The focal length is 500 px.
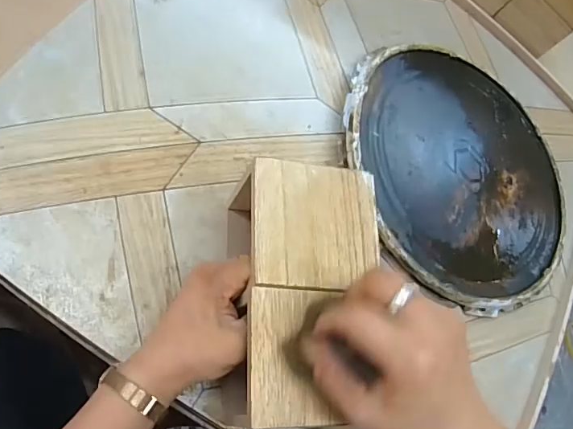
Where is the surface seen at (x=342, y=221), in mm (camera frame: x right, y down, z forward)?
(38, 4, 334)

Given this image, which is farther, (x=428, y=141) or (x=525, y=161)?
(x=525, y=161)

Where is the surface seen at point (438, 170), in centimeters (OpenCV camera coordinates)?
(15.3, -4.7, 48.3)

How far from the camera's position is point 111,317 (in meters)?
0.344

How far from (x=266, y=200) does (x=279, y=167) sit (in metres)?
0.027

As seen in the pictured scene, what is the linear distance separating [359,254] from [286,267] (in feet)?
0.174

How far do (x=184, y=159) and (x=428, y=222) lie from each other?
0.753 feet

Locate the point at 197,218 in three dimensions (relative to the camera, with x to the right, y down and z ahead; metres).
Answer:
(-0.071, 0.003, 0.394)

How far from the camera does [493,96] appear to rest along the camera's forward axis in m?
0.551

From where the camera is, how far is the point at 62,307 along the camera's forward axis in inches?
13.23

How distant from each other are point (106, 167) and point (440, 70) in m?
0.374

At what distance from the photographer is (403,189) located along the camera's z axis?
45.7 centimetres

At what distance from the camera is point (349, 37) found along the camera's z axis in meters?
0.520

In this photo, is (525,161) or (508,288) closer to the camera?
(508,288)

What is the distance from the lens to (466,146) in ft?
1.674

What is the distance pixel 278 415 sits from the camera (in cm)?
27.6

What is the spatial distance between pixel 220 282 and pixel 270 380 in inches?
2.67

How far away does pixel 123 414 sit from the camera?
0.281m

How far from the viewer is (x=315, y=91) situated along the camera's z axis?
476 millimetres

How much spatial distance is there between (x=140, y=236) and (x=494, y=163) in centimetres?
38.3
